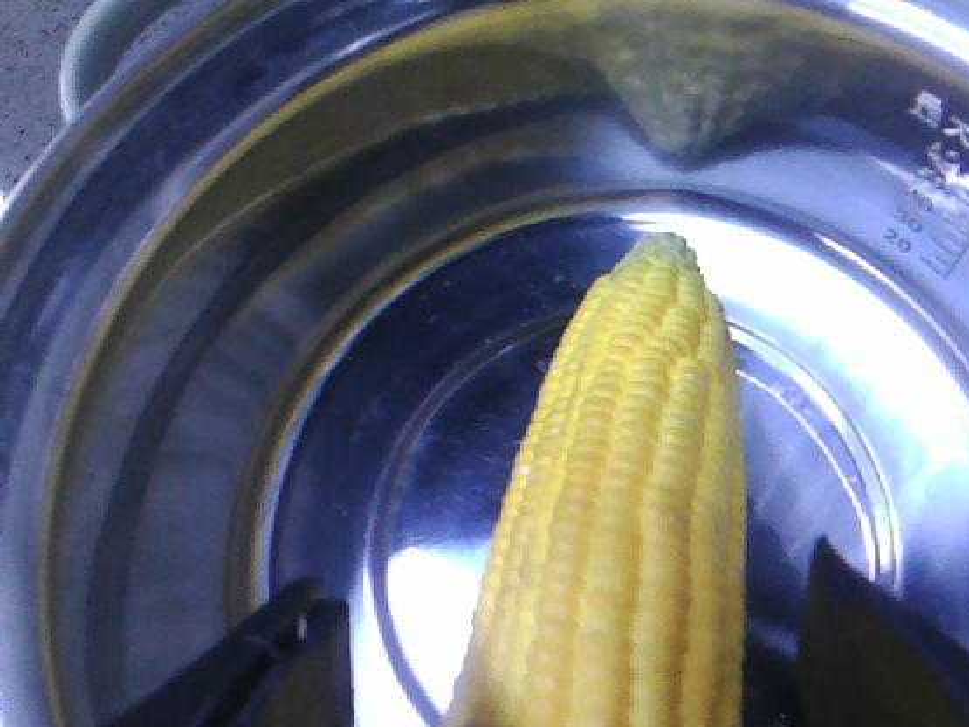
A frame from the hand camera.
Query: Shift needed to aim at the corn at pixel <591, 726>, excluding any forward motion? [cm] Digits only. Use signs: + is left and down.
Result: [-0.2, +0.4]
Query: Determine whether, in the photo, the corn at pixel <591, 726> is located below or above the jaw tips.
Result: below
